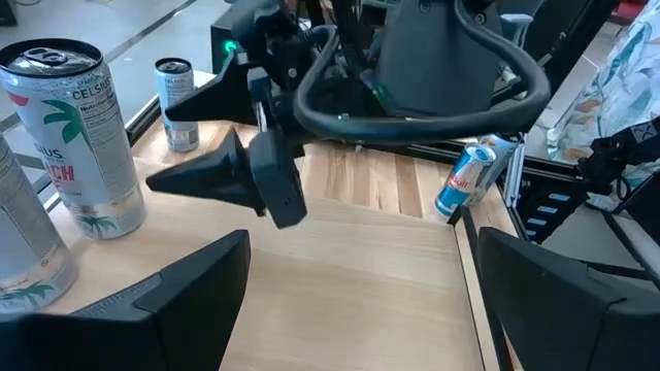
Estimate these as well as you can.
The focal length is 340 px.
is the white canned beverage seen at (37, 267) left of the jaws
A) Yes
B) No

A

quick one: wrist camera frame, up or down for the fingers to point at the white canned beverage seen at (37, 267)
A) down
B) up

A

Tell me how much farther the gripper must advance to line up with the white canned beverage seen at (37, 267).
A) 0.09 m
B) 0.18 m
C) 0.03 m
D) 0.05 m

A

